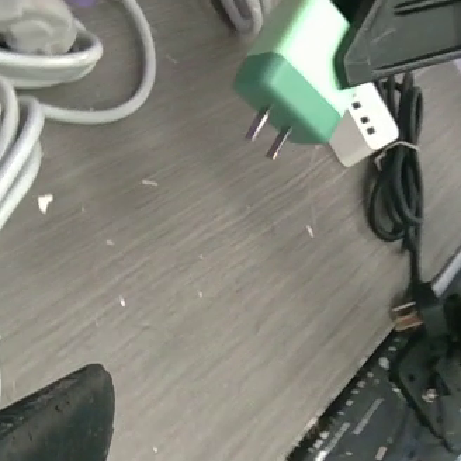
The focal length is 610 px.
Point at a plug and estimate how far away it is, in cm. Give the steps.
Position in the image: (288, 85)
Edge pixels: (251, 49), (349, 104)
Size in the image = √((349 - 251)² + (104 - 49)²) = 112 px
Physical size ≈ 4.3 cm
Depth = focal length · physical size / size in the image = 610 · 4.3 / 112 = 23.4 cm
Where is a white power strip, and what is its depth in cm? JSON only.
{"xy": [367, 130], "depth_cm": 47.2}
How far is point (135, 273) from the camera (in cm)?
32.8
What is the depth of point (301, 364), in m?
0.390
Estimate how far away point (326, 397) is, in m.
0.398
